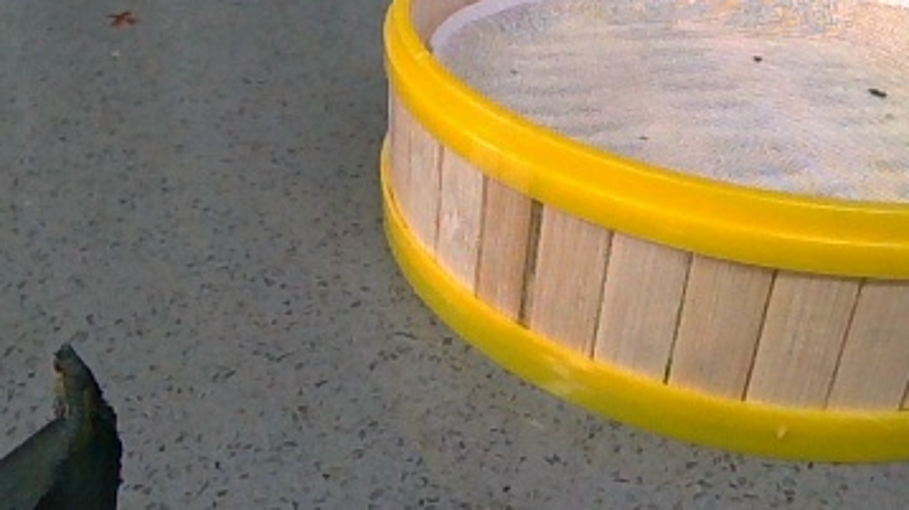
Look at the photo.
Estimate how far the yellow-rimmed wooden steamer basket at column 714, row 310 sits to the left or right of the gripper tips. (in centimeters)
5.0 right
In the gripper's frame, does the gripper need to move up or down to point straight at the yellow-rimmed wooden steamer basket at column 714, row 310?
down
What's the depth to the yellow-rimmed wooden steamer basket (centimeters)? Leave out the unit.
21.6
